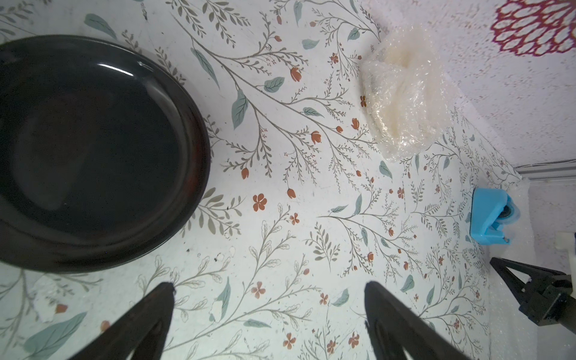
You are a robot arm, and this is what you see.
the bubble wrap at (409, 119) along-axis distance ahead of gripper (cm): 20.8
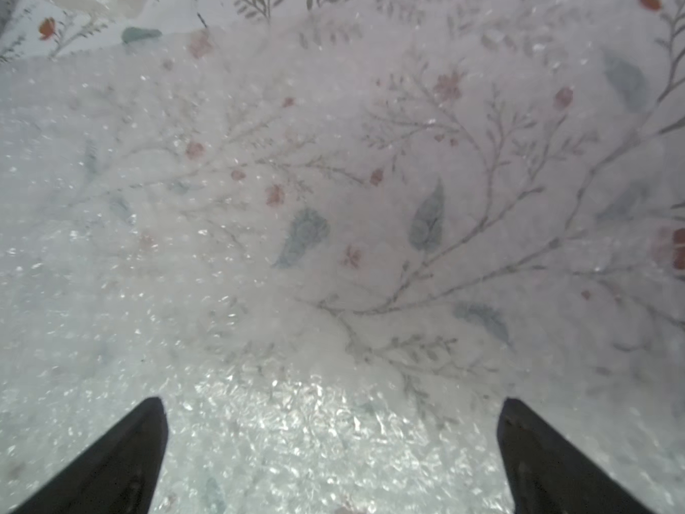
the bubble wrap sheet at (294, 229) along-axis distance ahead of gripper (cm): 8.9
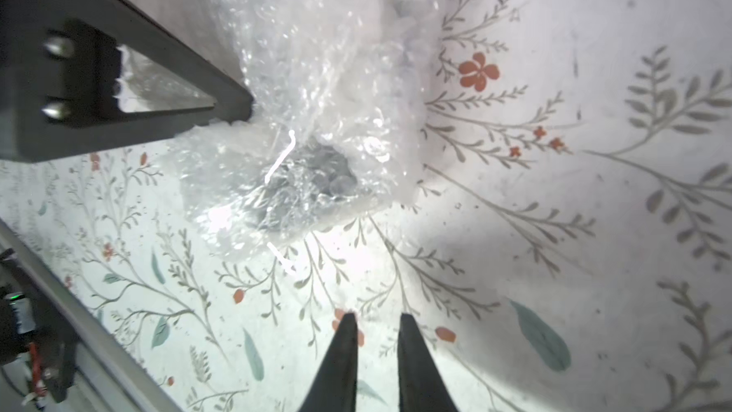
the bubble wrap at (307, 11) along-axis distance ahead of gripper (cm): 4.6
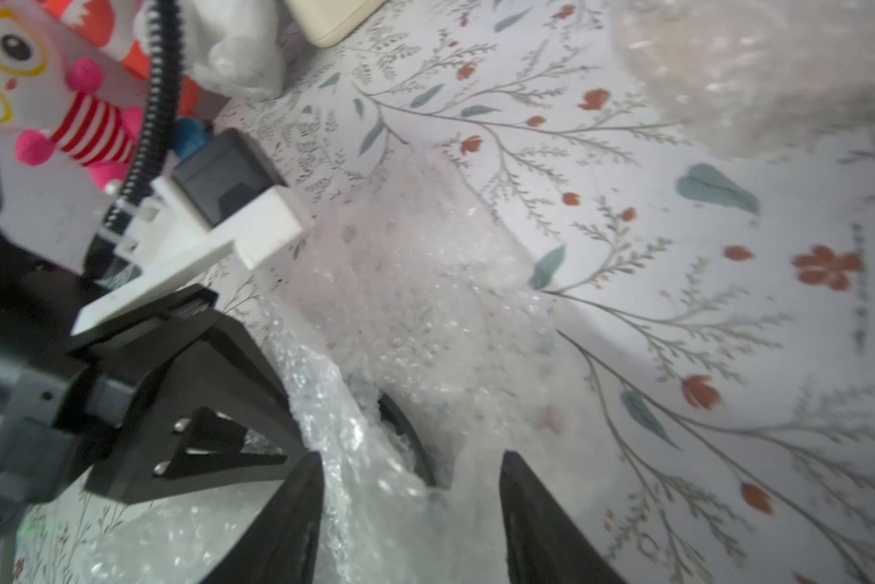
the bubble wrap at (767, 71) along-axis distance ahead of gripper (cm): 8.0
